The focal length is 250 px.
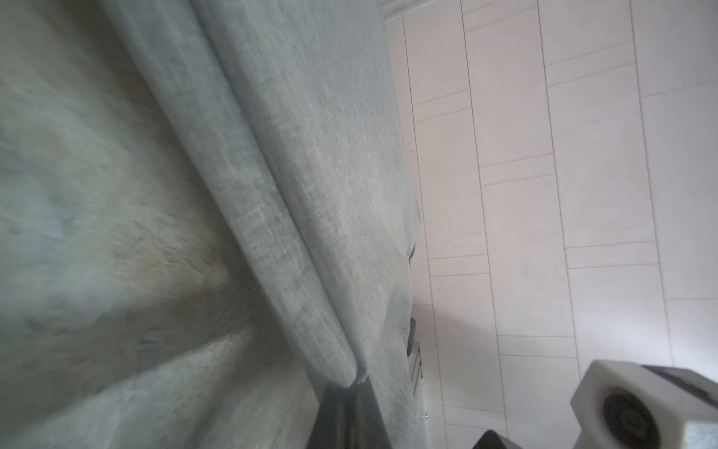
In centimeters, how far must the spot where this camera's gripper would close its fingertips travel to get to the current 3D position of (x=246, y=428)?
5.0

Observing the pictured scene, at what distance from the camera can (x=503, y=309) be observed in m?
0.515

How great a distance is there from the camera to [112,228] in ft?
0.216

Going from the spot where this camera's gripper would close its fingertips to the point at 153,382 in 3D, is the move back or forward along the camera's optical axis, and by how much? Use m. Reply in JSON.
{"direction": "back", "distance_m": 0.022}

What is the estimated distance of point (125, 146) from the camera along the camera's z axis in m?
0.068

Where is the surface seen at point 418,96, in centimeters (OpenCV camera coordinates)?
(15.5, -29.0, 57.0)

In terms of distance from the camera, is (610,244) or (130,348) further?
(610,244)

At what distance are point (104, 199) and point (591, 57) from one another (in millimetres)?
711

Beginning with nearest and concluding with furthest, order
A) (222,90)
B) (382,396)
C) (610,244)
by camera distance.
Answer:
1. (222,90)
2. (382,396)
3. (610,244)

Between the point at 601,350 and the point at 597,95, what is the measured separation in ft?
1.450

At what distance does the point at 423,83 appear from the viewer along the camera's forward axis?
0.566 metres

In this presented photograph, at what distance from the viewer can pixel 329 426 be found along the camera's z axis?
0.065m

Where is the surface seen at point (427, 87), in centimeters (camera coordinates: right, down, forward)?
(17.4, -30.4, 56.3)

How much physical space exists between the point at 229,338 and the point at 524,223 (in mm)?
569

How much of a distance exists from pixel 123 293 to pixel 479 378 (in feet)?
2.088

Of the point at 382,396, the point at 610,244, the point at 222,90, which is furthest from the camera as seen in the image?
the point at 610,244

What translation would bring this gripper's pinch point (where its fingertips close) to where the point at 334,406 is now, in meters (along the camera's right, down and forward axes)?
(-0.005, -0.003, -0.023)

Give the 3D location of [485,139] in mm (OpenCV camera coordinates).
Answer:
(284, -183, 525)

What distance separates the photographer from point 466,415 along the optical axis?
543 mm

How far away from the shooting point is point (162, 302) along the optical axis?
77mm

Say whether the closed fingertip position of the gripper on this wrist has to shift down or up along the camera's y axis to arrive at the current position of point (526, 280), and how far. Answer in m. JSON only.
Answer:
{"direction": "down", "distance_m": 0.040}

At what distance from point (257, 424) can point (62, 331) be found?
0.264 ft

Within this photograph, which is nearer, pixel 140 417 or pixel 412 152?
pixel 140 417

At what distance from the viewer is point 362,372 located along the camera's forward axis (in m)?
0.092

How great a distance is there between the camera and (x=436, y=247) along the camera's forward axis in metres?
0.561

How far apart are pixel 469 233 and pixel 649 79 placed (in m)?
0.382

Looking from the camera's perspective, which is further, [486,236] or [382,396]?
[486,236]
